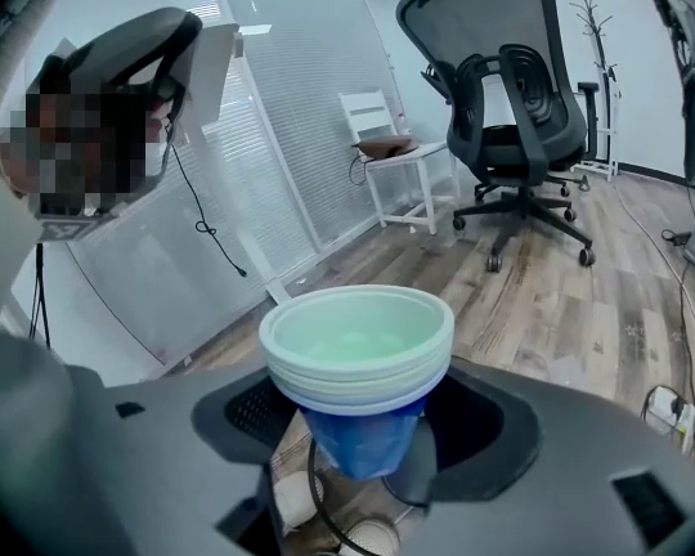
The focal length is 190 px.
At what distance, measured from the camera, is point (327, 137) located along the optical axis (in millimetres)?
943

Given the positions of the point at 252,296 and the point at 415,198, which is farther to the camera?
the point at 415,198

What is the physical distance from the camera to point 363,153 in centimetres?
92.6

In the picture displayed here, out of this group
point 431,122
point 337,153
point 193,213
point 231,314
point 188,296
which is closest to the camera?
point 193,213

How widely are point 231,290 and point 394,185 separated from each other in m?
1.317

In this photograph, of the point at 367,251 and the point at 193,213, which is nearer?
the point at 193,213

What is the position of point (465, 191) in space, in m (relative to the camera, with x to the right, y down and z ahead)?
(0.940, -0.683, 1.292)

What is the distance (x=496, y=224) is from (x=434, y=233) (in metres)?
0.340

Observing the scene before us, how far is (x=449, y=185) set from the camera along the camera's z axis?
1512mm

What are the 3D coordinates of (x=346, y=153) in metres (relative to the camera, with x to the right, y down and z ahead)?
(-0.012, -0.757, 1.044)

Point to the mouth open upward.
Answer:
(354, 337)

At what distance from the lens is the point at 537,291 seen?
1.541 feet

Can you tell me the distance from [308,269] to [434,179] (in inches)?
60.12

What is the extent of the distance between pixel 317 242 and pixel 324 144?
1.875 feet

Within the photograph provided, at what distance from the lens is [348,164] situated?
1.073 metres

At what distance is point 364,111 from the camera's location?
0.926 m

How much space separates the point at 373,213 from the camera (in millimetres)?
1317

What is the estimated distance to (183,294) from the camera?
2.491 feet
